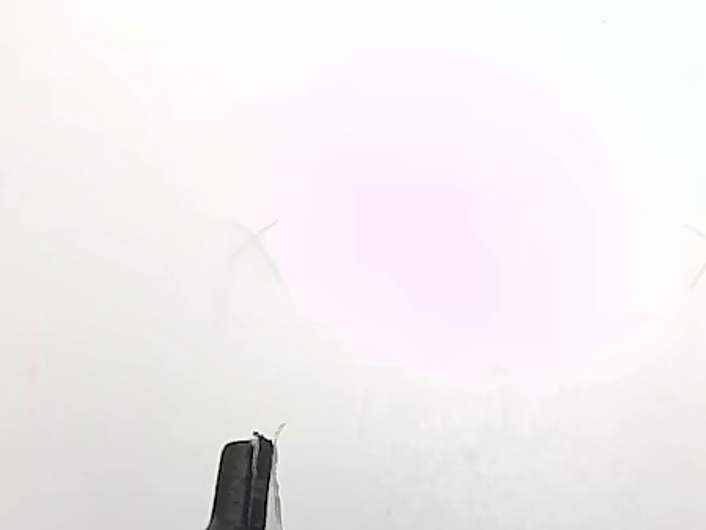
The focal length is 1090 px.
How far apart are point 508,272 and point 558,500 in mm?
52

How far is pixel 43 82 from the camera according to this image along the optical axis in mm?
253

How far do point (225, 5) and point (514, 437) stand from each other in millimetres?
127

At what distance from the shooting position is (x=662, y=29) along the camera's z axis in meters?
0.270

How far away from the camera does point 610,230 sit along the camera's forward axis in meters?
0.245

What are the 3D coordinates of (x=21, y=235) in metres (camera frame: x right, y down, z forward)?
(-0.076, -0.007, 0.236)

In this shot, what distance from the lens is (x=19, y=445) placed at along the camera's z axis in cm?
21.7

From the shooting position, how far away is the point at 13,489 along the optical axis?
0.213m

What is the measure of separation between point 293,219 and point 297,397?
0.134 ft

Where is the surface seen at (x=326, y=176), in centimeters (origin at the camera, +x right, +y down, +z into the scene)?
(-0.6, -2.0, 24.6)

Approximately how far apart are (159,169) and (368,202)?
0.048 m

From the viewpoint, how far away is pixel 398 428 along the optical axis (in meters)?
0.224

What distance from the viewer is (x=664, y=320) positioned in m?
0.237

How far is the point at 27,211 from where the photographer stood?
9.40 inches

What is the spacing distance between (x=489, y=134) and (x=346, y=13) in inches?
1.89

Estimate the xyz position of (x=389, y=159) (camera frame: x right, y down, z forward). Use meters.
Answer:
(0.008, -0.024, 0.249)

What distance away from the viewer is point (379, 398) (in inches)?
8.90

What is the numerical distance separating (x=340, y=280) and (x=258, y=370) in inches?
1.06
